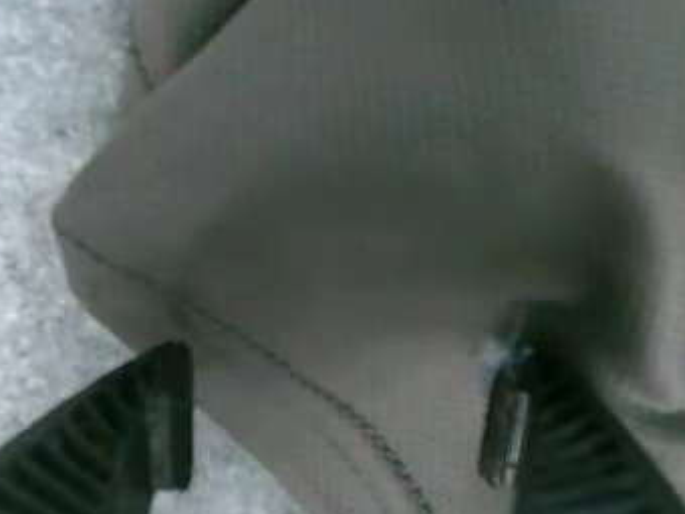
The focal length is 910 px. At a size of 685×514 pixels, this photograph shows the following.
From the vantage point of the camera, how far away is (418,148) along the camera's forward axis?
0.402 feet

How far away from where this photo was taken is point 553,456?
4.02 inches

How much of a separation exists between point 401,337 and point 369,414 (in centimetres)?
1.2

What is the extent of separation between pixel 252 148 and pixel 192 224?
1.4cm

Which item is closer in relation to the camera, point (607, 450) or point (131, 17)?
point (607, 450)

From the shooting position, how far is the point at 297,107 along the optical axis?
0.120 meters

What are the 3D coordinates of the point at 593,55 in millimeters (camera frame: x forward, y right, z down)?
(119, 32, -26)

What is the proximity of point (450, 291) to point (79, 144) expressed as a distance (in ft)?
0.189

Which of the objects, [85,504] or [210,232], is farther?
[210,232]

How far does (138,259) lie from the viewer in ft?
0.413

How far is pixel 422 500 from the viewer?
135 millimetres

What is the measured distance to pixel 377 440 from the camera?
0.133 meters

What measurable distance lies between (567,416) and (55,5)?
8.8 cm

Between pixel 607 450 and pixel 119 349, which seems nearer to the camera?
pixel 607 450

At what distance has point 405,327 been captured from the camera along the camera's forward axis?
0.130 metres

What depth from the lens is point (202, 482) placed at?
5.68 inches

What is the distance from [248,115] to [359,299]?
30 millimetres

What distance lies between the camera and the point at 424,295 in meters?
0.129

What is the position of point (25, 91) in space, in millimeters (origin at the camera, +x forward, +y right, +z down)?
(129, -46, -24)

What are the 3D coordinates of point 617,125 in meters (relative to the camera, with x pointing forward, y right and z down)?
(0.120, 0.035, -0.017)
